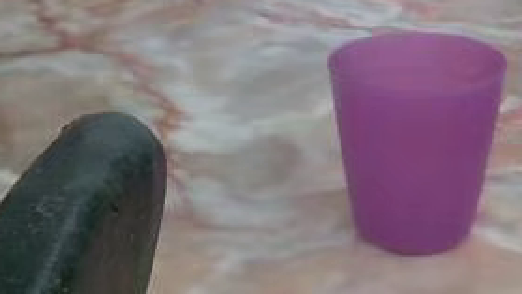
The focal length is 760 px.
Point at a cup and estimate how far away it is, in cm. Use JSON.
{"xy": [418, 141], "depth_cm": 29.4}
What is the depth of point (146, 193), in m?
0.10
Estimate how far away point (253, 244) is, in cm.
34.1
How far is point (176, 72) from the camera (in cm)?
55.7
